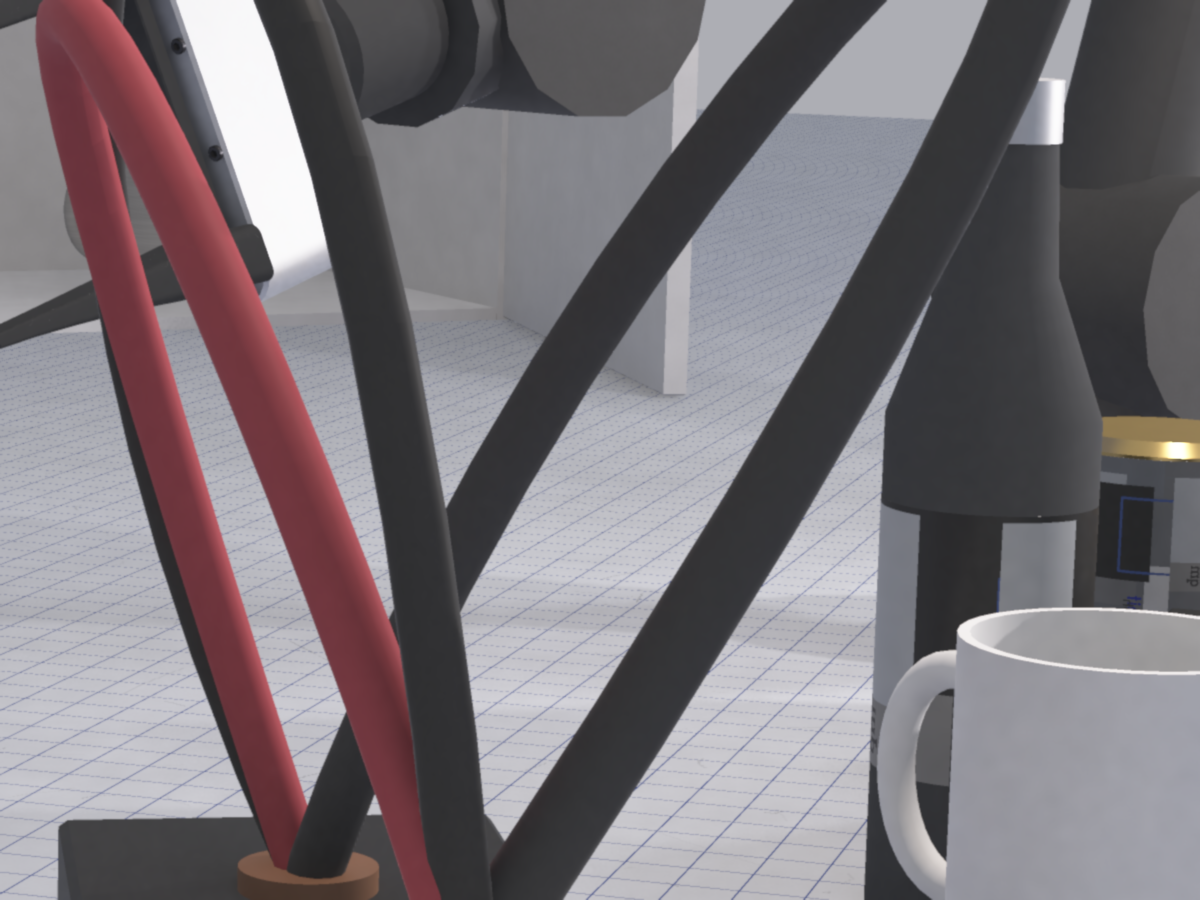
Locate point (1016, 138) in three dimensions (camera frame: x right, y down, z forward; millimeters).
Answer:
(112, -84, 946)

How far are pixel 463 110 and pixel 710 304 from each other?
0.831ft

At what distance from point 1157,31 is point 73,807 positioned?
0.524 metres

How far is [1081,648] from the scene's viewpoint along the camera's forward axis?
2.982 ft

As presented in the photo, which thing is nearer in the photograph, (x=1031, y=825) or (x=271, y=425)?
(x=271, y=425)

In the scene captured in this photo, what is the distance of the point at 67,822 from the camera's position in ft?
2.592

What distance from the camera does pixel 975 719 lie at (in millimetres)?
856

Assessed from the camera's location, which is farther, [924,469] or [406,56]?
[406,56]

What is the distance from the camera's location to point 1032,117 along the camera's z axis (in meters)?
0.946

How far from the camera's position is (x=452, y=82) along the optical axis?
1151 mm

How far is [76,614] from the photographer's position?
136.4 centimetres

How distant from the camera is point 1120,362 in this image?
1.299m

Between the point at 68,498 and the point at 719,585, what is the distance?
1136 millimetres

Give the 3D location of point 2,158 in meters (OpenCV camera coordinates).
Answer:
(-0.440, -0.215, 2.595)

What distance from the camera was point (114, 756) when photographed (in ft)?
3.717

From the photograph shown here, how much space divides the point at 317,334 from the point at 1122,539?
1.333m

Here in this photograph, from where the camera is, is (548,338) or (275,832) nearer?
(548,338)
